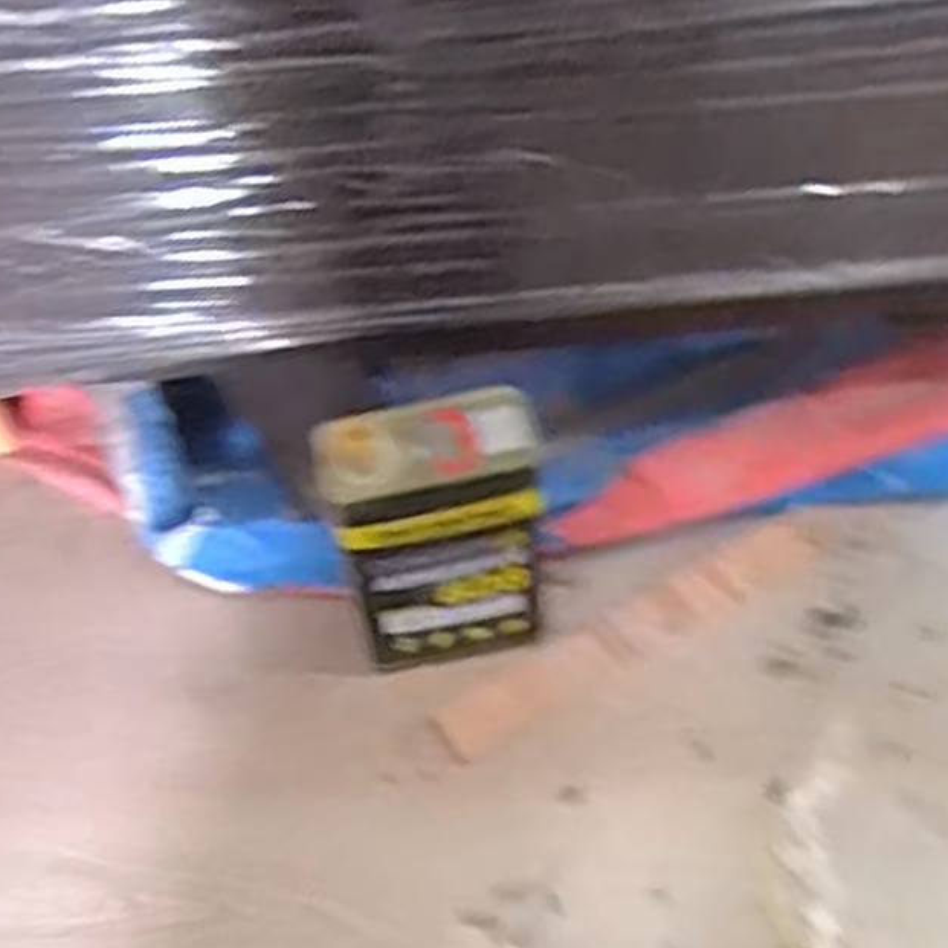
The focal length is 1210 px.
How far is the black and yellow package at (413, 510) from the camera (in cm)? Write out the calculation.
Endpoints: (430, 398), (430, 663)
Actual size ≈ 22.9 cm
Size in the image = 663 - 398 = 265 px
Distance from the camera = focal length · actual size / size in the image = 1210 · 22.9 / 265 = 104.6 cm
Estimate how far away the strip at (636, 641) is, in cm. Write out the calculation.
Endpoints: (442, 741), (812, 527)
Actual size ≈ 39.1 cm
Size in the image = √((812 - 442)² + (741 - 527)²) = 427 px
Distance from the camera = focal length · actual size / size in the image = 1210 · 39.1 / 427 = 110.8 cm
